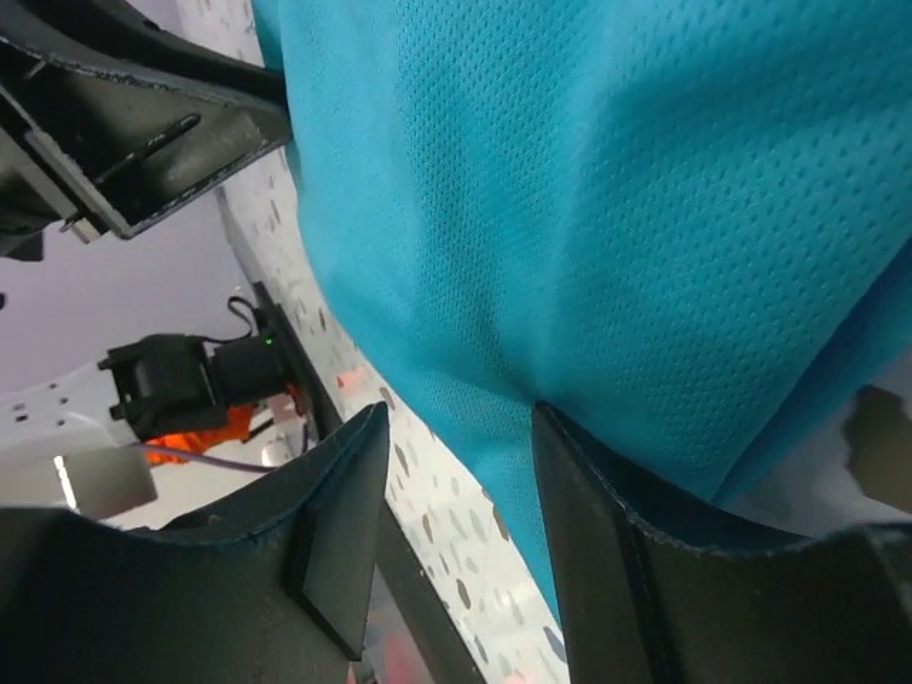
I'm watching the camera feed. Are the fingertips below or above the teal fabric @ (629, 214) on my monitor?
Below

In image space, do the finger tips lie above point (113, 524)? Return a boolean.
True

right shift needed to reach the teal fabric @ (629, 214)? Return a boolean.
True

